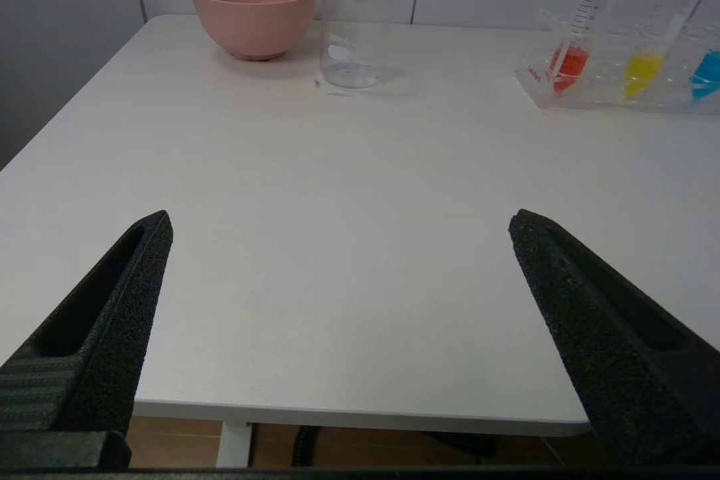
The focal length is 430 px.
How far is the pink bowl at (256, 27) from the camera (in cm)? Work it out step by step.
Physical span ≈ 11.5 cm
Edge pixels: (205, 30), (306, 30)
Span in pixels = 306 - 205 = 101 px
Distance from the camera = focal length · physical span / span in pixels = 430 · 11.5 / 101 = 49.0 cm
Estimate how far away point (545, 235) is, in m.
0.105
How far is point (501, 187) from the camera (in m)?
0.347
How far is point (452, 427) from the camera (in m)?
0.220
